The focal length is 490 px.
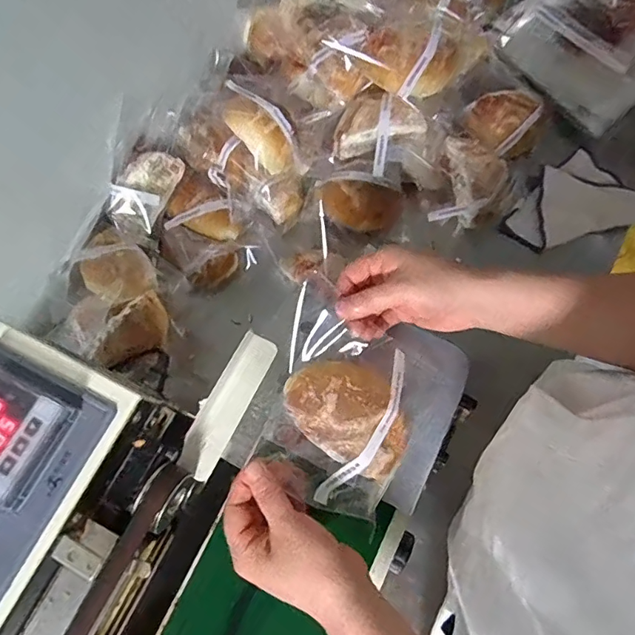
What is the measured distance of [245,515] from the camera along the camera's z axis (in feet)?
1.16

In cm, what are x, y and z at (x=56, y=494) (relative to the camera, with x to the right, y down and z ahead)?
(-17.6, 12.0, 33.3)

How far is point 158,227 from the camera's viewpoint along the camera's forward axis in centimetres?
60.4

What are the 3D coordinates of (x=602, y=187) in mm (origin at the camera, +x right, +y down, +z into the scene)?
(389, -177, 672)

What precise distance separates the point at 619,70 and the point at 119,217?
0.67 m

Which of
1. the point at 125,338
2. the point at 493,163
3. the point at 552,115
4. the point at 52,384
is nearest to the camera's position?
the point at 52,384

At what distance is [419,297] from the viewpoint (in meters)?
0.38

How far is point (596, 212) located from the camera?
0.66 metres

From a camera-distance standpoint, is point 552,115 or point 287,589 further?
point 552,115

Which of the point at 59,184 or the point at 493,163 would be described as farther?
the point at 59,184

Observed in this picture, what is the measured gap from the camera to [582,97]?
2.221 feet

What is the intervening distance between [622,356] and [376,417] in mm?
191

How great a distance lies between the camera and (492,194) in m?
0.62

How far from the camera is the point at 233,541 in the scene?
1.141 feet

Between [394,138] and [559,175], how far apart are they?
25.5 centimetres

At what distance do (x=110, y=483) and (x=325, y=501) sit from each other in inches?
6.39

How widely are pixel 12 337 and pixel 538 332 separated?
1.318ft

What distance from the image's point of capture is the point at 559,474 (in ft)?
1.00

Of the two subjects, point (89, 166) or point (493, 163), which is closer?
point (493, 163)

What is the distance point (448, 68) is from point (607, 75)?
25.3 cm

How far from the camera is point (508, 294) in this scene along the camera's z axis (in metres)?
0.37

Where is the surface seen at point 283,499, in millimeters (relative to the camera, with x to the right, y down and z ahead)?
(-25, 131, 352)

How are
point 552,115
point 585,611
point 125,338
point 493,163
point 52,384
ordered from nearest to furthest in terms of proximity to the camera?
point 585,611, point 52,384, point 125,338, point 493,163, point 552,115
